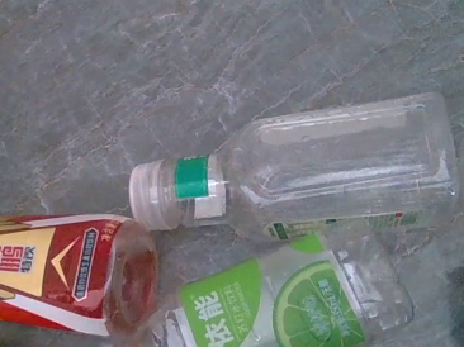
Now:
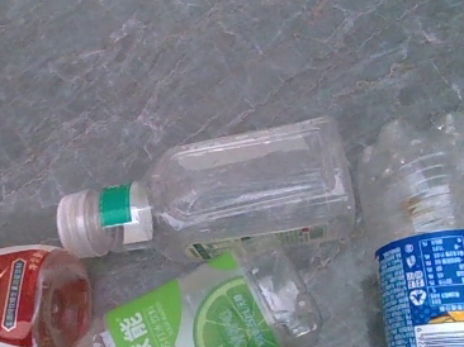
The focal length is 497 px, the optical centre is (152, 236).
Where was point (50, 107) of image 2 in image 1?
[120, 71]
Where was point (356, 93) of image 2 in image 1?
[458, 67]
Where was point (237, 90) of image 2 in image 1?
[323, 60]
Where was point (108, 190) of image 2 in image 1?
[184, 161]
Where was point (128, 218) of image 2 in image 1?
[205, 192]
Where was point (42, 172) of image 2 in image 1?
[110, 139]
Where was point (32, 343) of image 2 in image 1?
[102, 315]
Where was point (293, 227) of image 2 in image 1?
[385, 211]
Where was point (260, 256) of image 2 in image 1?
[348, 241]
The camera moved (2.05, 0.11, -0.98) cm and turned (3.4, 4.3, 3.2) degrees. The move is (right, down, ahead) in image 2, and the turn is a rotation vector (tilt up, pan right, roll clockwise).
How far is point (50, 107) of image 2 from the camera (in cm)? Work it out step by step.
In image 1: (120, 71)
Lens distortion: small
Without the rotation = (120, 71) rotated by (-3.4, -4.3, -3.2) degrees = (75, 105)
Shift in x = 75 - 50 = 25 px
Pixels from centre = 75 - 152 = -77 px
Depth = (focal length · move right - pixels from centre · move ahead) / shift = (497 · 2.05 - (-77) · (-0.98)) / 25 = (1018.85 - 75.46) / 25 = 943.39 / 25 = 37.7 cm
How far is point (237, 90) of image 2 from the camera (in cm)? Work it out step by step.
In image 1: (323, 60)
Lens distortion: small
Without the rotation = (323, 60) rotated by (-3.4, -4.3, -3.2) degrees = (271, 88)
Shift in x = 271 - 237 = 34 px
Pixels from centre = 271 - 152 = 119 px
Depth = (focal length · move right - pixels from centre · move ahead) / shift = (497 · 2.05 - 119 · (-0.98)) / 34 = (1018.85 - (-116.62)) / 34 = 1135.47 / 34 = 33.4 cm
